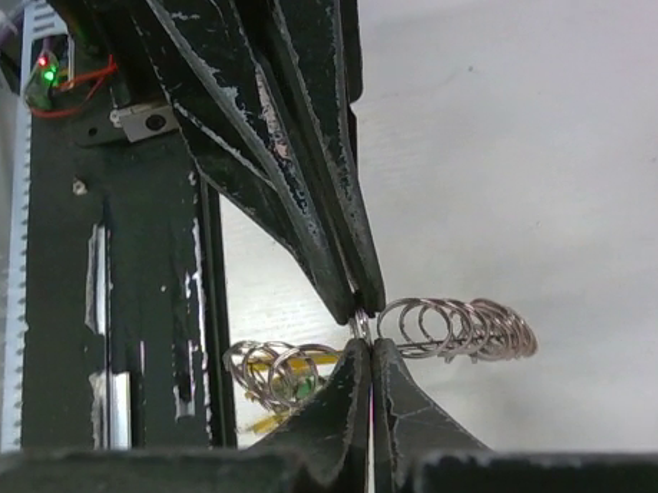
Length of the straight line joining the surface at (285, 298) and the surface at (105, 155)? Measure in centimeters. 16.3
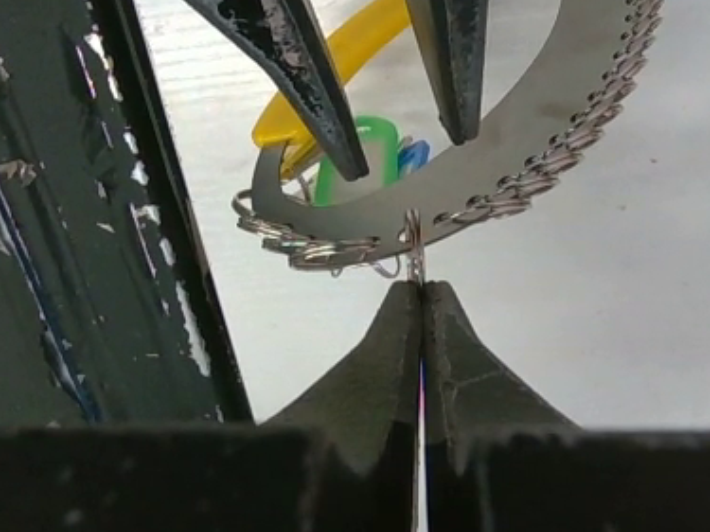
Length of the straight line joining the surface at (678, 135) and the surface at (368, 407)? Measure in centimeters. 20.1
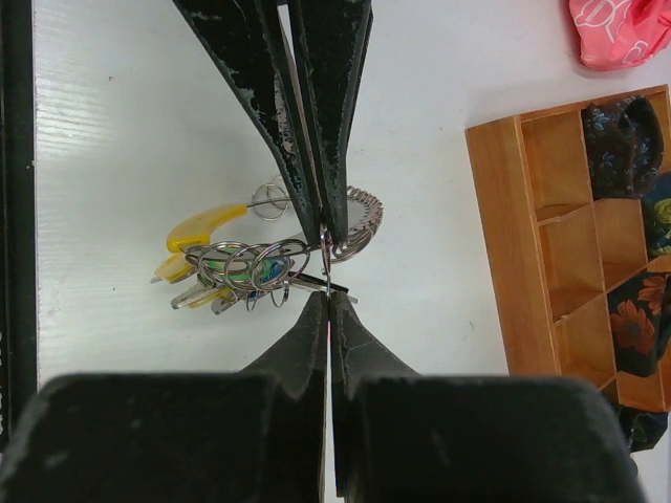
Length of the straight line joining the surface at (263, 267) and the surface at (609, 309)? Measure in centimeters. 37.4
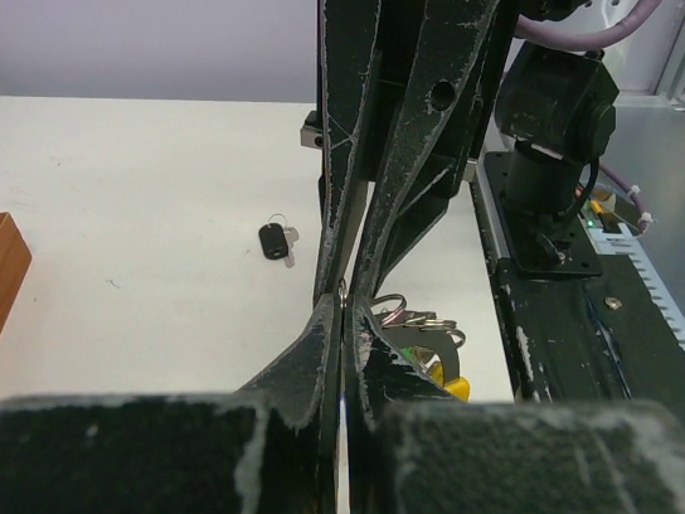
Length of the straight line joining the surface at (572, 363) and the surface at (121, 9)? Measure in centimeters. 70.8
